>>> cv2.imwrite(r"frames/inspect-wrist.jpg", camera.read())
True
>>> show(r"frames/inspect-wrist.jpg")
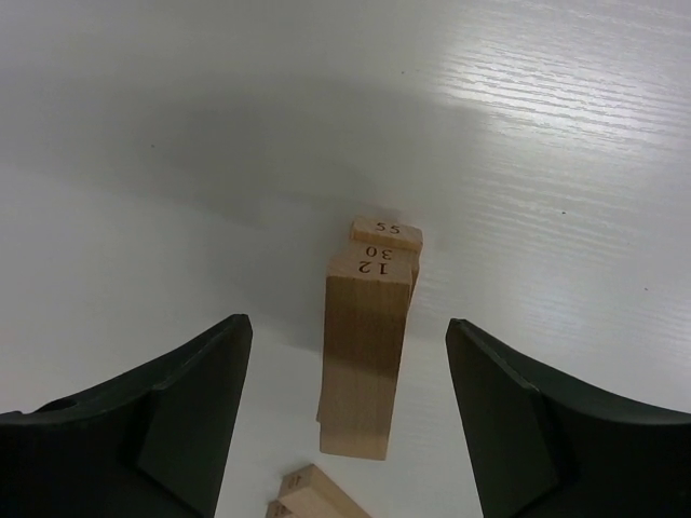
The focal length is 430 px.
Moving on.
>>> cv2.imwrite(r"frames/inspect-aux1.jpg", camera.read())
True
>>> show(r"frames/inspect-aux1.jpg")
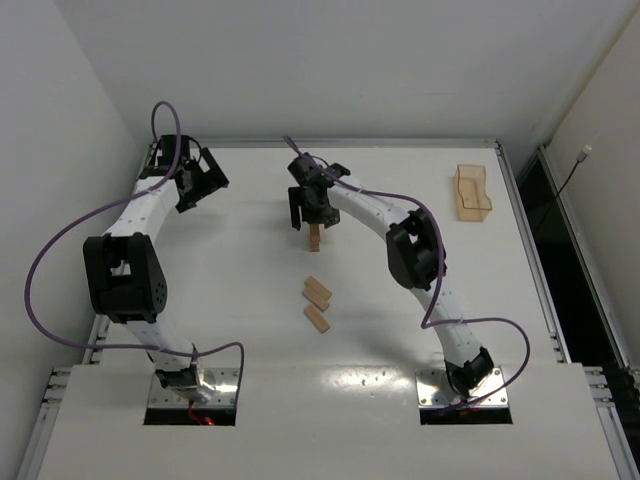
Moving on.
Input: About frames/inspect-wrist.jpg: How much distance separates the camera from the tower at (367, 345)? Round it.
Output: About 13 cm.
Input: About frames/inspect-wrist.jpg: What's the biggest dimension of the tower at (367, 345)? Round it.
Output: About 9 cm.
